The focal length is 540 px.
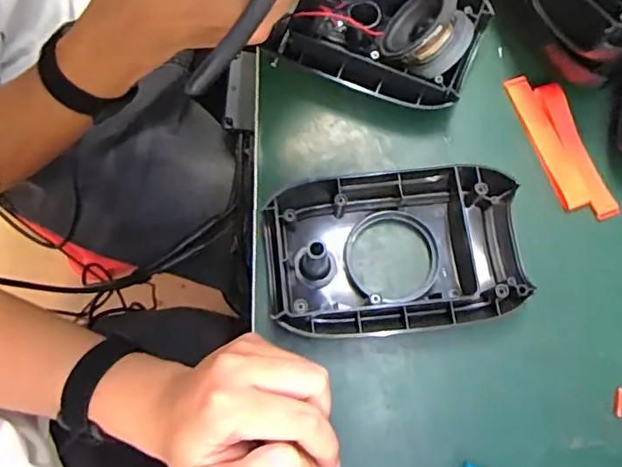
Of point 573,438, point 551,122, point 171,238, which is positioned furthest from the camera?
point 171,238

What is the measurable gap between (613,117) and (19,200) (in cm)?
53.6

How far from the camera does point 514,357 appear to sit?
0.344 metres

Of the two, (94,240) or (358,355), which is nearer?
(358,355)

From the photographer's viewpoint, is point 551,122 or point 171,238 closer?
point 551,122

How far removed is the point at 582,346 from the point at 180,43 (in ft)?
1.048

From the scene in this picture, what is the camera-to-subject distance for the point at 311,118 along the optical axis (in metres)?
0.390

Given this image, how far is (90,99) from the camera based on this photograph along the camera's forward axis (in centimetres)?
38.0

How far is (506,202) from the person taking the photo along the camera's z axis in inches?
13.65

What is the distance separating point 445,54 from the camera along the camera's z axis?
34.1 centimetres

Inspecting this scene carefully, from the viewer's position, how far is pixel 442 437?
1.120 ft

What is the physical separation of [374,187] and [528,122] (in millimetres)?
122

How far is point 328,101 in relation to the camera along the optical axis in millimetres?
386

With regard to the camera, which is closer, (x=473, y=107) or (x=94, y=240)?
(x=473, y=107)

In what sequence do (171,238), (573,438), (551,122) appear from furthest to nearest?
(171,238) → (551,122) → (573,438)

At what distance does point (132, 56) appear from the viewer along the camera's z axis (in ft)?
1.168

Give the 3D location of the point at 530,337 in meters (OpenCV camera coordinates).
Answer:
(0.137, 0.065, 0.346)

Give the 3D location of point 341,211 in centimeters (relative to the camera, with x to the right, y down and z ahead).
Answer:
(2.0, -1.5, 35.7)

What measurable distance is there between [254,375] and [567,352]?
19.8 centimetres

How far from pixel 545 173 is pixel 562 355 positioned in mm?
121

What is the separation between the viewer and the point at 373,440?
342 mm

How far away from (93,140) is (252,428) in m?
0.358

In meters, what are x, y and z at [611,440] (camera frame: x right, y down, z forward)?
(0.182, 0.125, 0.339)
